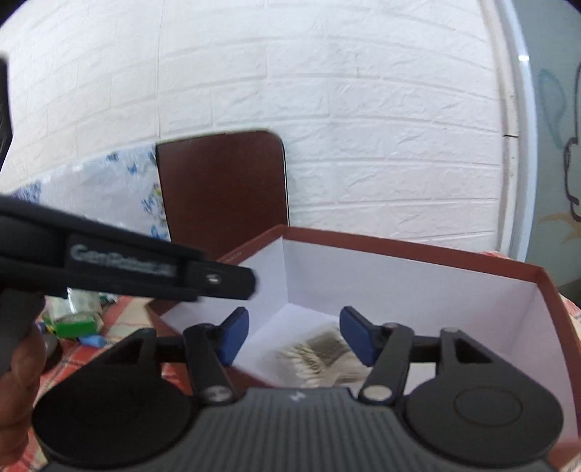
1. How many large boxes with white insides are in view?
There is one large box with a white inside.
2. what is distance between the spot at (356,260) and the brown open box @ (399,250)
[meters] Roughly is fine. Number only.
0.04
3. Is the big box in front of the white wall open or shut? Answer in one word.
Open
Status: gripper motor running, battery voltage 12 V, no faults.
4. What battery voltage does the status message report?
12 V
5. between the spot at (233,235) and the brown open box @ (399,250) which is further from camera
spot at (233,235)
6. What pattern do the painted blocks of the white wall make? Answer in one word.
Brick
